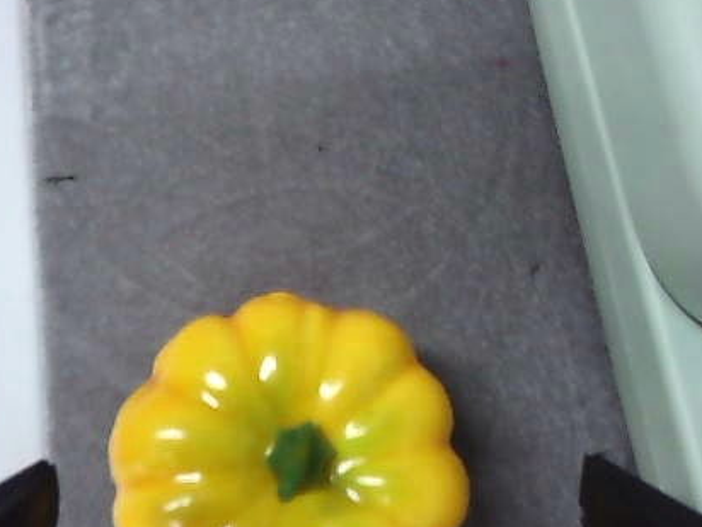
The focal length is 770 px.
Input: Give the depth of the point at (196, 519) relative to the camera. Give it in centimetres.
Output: 14.8cm
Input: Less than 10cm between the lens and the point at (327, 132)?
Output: no
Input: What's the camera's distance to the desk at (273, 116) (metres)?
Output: 0.237m
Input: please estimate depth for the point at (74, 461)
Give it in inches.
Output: 7.9in
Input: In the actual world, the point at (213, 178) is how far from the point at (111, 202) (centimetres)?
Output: 3.1cm
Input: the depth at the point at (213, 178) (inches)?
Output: 9.0in
